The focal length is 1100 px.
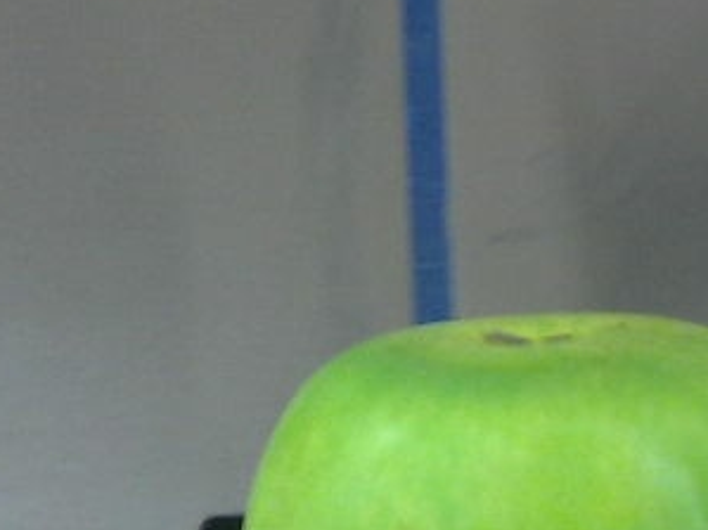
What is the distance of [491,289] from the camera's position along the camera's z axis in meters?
0.270

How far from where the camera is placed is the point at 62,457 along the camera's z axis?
0.278 m

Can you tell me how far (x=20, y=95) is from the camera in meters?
0.275

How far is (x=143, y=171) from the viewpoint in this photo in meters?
0.274

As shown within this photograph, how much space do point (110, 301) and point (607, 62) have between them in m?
0.135

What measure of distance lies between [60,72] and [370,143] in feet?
0.254

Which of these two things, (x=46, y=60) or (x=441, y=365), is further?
(x=46, y=60)

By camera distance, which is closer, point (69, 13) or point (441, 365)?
point (441, 365)

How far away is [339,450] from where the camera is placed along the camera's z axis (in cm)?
14.1

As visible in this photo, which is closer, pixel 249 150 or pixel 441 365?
pixel 441 365

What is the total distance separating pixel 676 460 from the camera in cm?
12.9

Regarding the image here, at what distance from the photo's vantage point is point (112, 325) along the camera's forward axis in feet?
0.905

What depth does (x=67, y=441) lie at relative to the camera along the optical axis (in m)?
0.277

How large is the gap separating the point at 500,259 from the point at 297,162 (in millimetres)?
55

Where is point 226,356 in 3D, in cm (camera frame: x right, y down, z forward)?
(-3.0, 2.2, 27.4)

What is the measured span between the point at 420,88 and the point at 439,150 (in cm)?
1.6

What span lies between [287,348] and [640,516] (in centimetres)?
15.5

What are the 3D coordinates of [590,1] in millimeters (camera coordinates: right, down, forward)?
(59, -66, 266)

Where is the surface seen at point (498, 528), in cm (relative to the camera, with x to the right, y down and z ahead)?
(1.7, 3.0, 12.8)

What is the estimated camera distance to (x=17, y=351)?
0.910 ft

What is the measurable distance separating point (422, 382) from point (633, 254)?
0.455ft
